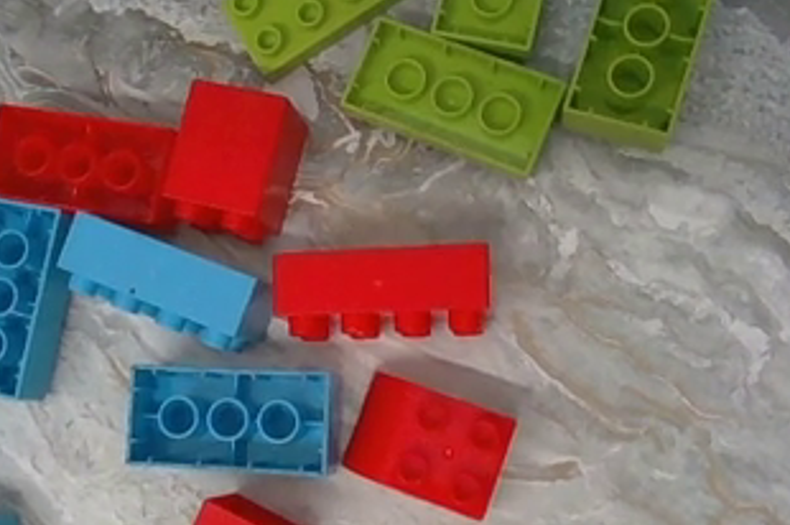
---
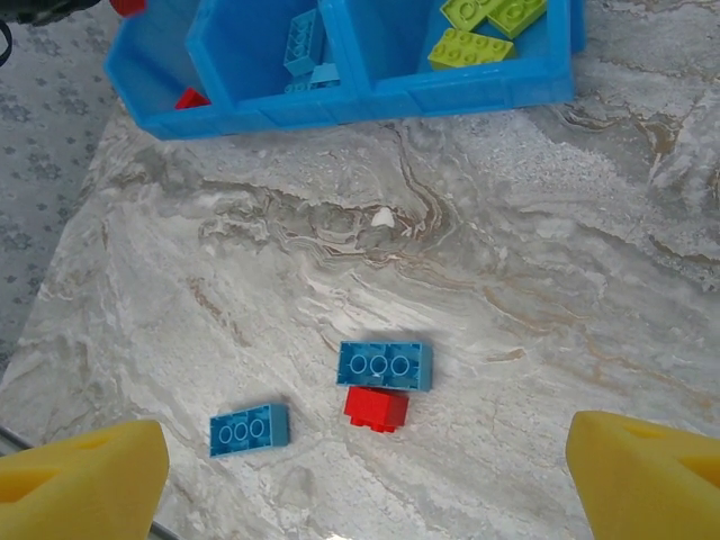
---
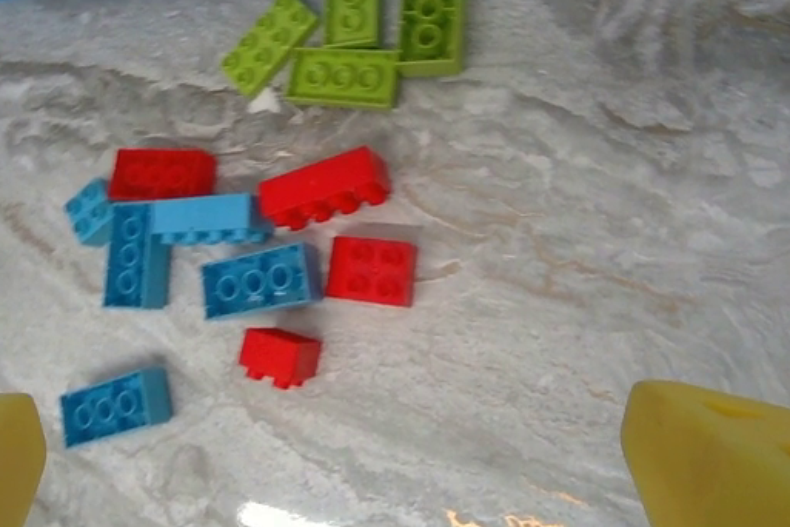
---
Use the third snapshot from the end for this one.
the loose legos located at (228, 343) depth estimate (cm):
30.5
